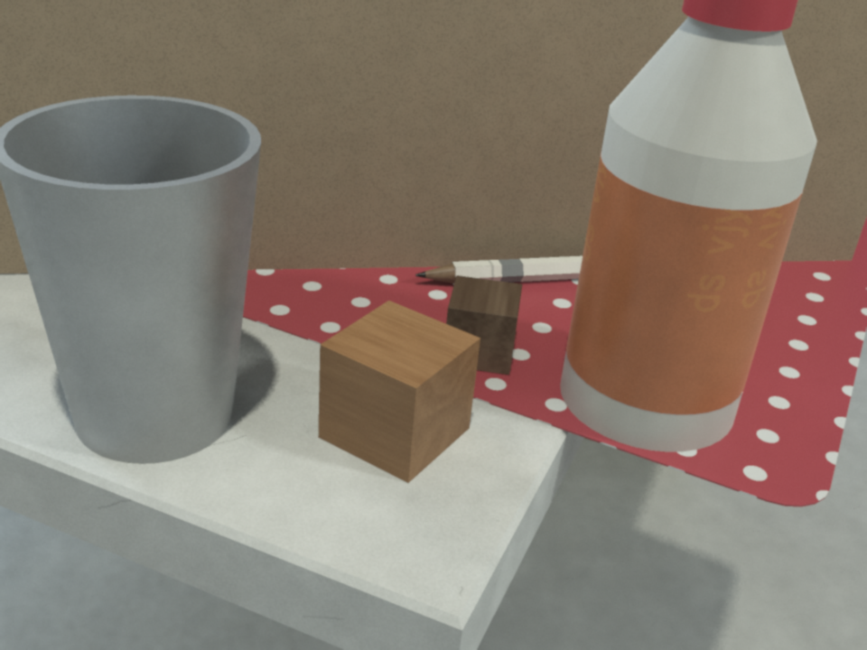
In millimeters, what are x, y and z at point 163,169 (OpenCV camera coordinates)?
(-83, -48, 298)

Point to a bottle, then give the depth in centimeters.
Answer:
(688,229), 27.4 centimeters

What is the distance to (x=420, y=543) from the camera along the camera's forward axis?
0.888ft

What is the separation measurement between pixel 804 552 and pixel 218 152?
1201 millimetres

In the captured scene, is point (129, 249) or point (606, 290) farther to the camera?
point (606, 290)

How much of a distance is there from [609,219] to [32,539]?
1108 millimetres

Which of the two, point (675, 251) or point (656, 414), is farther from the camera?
point (656, 414)

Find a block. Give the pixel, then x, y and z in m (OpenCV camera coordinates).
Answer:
(396, 388), at (-0.010, 0.018, 0.278)

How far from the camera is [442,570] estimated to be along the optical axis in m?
0.26

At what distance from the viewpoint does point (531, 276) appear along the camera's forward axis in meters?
0.40

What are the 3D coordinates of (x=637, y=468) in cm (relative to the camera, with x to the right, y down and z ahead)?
(29.7, 21.0, 141.6)

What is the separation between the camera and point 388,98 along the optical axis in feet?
1.21

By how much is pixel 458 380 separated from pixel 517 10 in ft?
0.49

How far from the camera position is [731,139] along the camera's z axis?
0.26 metres

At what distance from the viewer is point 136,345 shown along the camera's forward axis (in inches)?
10.33

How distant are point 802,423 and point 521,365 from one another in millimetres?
98

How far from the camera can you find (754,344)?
1.005 feet

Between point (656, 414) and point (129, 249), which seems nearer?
point (129, 249)

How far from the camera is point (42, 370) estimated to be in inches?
12.84
